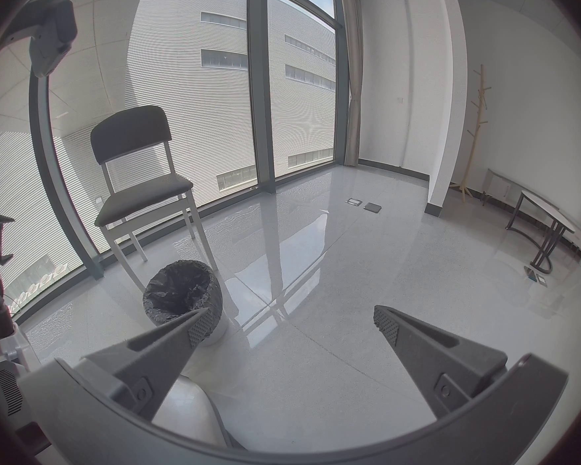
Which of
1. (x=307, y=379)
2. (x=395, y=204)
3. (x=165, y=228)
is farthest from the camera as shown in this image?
(x=395, y=204)

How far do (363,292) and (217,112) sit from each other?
1476mm

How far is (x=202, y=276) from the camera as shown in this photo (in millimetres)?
507

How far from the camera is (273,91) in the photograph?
50.18 inches

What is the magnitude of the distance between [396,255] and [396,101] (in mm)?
2256

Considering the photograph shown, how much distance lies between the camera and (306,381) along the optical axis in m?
0.421

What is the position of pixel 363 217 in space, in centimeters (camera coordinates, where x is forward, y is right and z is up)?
(117.0, 52.7, 10.2)

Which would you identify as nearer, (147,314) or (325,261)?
(147,314)

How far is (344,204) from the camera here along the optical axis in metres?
1.349

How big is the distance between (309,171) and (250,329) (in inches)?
72.57

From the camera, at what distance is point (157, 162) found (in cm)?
88.2

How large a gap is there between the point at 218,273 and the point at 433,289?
3.377 ft

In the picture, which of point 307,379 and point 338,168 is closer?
point 307,379

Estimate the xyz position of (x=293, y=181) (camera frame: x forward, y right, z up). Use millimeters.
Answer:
(1799, 37, 544)

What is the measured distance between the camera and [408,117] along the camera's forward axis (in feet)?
5.709

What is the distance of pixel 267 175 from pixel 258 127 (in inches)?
16.57

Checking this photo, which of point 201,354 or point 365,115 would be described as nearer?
point 201,354

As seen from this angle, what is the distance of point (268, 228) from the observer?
1095 millimetres

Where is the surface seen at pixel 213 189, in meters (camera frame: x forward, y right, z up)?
(1.281, -0.619, 0.339)

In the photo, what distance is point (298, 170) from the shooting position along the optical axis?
6.460ft

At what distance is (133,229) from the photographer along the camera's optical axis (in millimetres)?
465

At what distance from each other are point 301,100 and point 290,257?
1.710 m

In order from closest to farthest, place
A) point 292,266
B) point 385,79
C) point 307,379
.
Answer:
point 307,379, point 292,266, point 385,79
